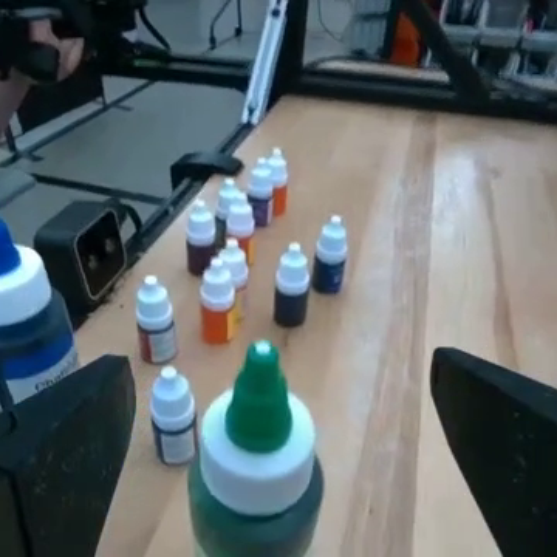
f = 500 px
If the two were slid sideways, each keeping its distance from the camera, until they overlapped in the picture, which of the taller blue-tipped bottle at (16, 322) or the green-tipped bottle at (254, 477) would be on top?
the green-tipped bottle
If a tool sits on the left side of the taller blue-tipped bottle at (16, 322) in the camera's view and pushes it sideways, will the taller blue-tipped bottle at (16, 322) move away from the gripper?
no
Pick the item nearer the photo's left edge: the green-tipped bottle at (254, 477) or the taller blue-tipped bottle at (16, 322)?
the taller blue-tipped bottle
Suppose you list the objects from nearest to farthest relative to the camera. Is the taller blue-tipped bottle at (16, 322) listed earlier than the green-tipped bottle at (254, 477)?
no
